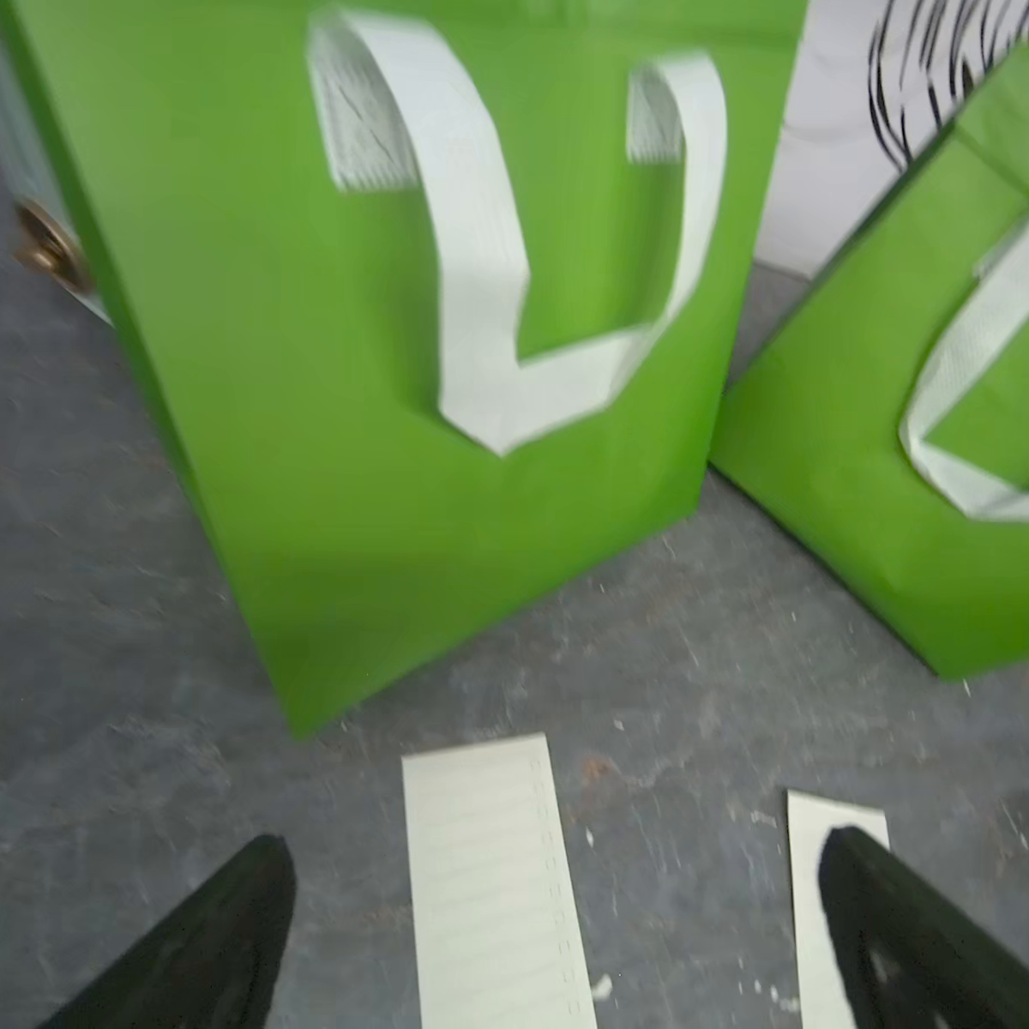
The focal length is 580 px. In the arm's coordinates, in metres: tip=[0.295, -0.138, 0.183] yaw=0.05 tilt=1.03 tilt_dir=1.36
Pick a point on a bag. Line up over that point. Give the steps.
Bag: at (324, 177)
Going straight down, the gripper lands at: (384, 856)
Offset right in the picture: about -0.059 m
Offset up in the picture: about 0.128 m
Picture right, in the arm's axes = (cos(yaw), sin(yaw)) = (cos(0.05), sin(0.05)) = (0.999, 0.050)
Picture up, in the arm's axes = (-sin(yaw), cos(yaw)) = (-0.050, 0.999)
Move = offset right * picture right + offset up * picture up = -0.059 * (0.999, 0.050) + 0.128 * (-0.050, 0.999) = (-0.065, 0.125) m
New position = tip + move = (0.295, -0.138) + (-0.065, 0.125) = (0.230, -0.013) m
Distance to move = sqrt((-0.065)^2 + 0.125^2) = 0.141 m
Lined up before the move (within 0.02 m)? 0.141 >= 0.02, so no
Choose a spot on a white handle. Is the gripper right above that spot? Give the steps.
White handle: at (410, 130)
Going straight down, the gripper lands at: (384, 856)
Offset right in the picture: about -0.042 m, after correcting for the viewing angle (in raw pixels, the point is right of the landing spot)
Offset up in the picture: about 0.122 m
Picture right, in the arm's axes = (cos(yaw), sin(yaw)) = (cos(0.05), sin(0.05)) = (0.999, 0.050)
Picture up, in the arm's axes = (-sin(yaw), cos(yaw)) = (-0.050, 0.999)
Move = offset right * picture right + offset up * picture up = -0.042 * (0.999, 0.050) + 0.122 * (-0.050, 0.999) = (-0.048, 0.120) m
New position = tip + move = (0.295, -0.138) + (-0.048, 0.120) = (0.247, -0.018) m
Distance to move = sqrt((-0.048)^2 + 0.120^2) = 0.129 m
Lined up (within 0.02 m)? 0.129 >= 0.02, so no
